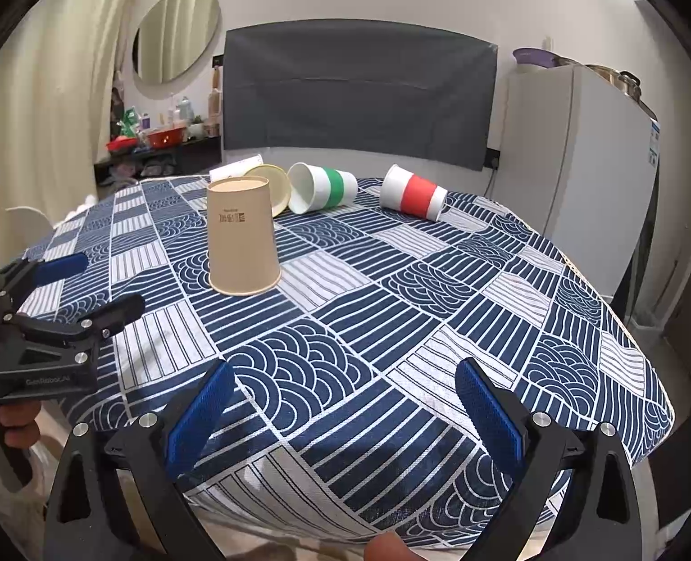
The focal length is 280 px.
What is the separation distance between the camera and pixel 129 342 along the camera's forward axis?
156 mm

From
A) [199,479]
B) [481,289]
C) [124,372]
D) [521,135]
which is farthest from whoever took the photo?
[521,135]

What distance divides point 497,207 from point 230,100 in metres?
1.156

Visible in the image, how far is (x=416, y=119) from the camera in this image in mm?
955

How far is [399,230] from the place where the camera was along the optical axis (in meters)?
0.357

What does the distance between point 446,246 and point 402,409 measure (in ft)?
0.794

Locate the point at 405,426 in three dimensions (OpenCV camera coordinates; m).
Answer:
(0.033, 0.079, 0.133)

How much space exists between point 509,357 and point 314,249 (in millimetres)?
217

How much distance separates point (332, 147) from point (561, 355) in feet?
3.620

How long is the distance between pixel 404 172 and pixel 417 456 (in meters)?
0.372

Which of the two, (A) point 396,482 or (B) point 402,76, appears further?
(B) point 402,76

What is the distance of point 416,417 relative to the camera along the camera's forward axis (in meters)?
0.138

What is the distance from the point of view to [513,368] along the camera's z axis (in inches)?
6.67

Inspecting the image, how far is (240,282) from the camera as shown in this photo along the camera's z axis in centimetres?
21.4

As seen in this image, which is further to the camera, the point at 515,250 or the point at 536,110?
the point at 536,110

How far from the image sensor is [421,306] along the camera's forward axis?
0.225 meters

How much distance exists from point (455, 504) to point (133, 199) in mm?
691

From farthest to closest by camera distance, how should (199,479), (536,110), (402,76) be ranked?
(402,76)
(536,110)
(199,479)

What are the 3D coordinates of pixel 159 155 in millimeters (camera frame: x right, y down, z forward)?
(-798, -542, 900)

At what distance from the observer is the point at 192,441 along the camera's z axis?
0.219ft

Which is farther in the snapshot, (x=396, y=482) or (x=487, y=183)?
(x=487, y=183)

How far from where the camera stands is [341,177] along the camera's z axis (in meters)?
0.379

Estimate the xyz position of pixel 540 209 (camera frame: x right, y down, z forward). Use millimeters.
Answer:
(620, -226, 696)
